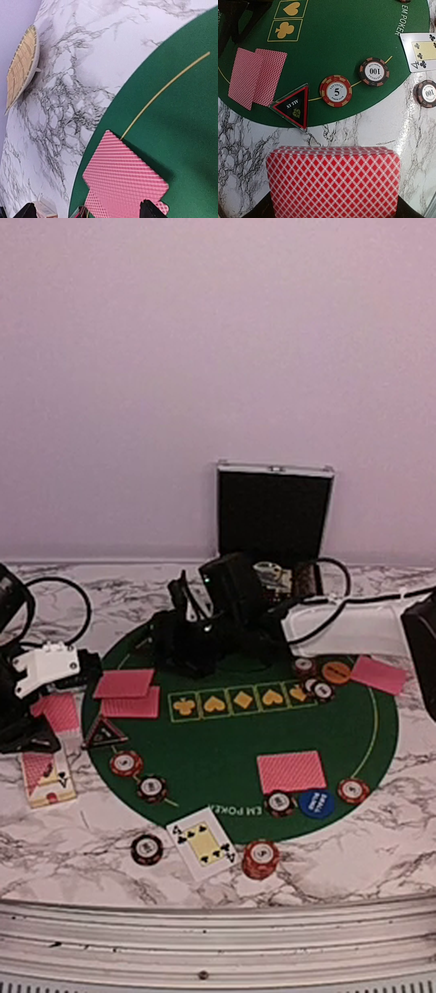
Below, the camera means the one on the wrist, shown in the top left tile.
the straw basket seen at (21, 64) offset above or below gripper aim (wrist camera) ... 3.7 cm up
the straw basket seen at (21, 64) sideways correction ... 16.7 cm to the left
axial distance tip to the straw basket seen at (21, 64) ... 38.4 cm
